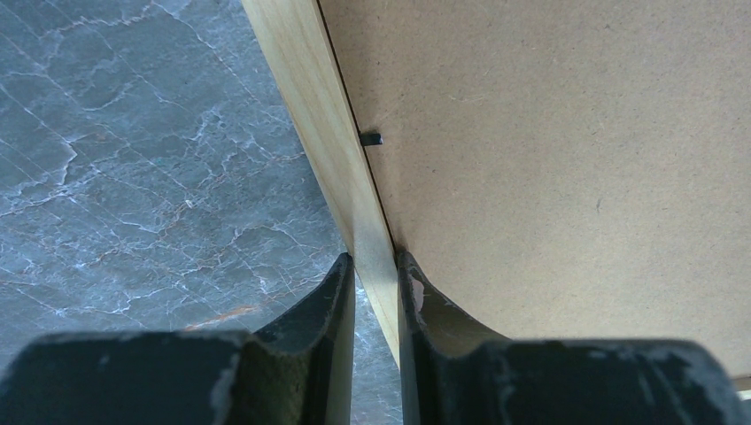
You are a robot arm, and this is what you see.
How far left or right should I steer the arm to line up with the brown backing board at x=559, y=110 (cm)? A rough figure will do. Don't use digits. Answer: right six centimetres
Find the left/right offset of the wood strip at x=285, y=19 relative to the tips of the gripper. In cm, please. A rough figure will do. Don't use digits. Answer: left two centimetres
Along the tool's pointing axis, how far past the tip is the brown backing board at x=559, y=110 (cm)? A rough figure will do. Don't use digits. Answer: two centimetres
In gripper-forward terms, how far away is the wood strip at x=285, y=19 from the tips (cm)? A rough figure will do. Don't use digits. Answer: two centimetres
